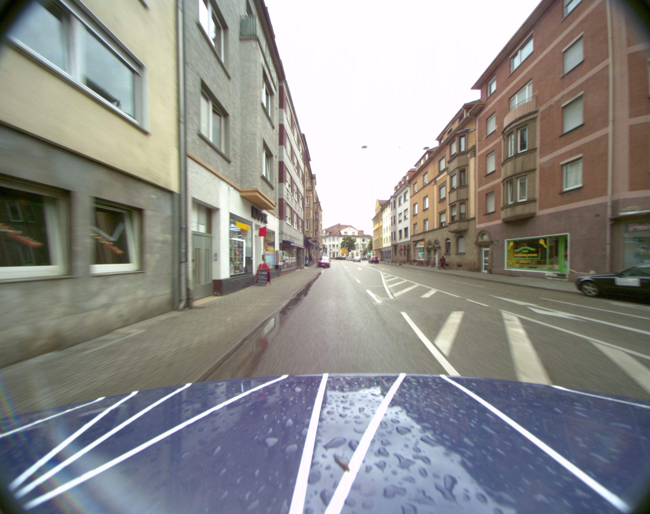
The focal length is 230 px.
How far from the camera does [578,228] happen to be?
11947 mm

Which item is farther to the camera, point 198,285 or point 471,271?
point 471,271

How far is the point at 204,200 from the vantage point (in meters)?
7.20

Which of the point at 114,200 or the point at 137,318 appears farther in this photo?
the point at 137,318

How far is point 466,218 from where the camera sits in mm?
22068

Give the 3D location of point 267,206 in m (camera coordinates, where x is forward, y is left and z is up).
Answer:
(11.52, 2.95, 2.66)

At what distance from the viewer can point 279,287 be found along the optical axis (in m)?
11.9

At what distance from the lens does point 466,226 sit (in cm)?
2195

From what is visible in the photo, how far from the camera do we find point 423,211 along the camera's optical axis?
3294cm

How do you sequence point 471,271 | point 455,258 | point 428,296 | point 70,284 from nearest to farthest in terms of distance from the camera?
point 70,284, point 428,296, point 471,271, point 455,258

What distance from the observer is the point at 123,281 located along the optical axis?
458 centimetres

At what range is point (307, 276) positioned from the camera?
60.1 feet

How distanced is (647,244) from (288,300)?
1542 cm

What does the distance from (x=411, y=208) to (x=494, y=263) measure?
22.2 metres

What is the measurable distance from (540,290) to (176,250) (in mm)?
16025

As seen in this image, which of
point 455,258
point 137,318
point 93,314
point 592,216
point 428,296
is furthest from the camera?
point 455,258

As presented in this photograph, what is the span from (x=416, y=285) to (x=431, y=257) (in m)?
20.6

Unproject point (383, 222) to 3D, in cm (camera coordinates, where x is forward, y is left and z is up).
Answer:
(6235, -1549, 1008)

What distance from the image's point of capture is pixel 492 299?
29.2ft

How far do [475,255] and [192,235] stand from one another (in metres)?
22.7

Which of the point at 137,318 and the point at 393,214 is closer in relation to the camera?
the point at 137,318

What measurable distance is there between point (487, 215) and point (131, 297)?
75.9ft

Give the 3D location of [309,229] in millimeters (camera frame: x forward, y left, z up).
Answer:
(31688, 2363, 4241)
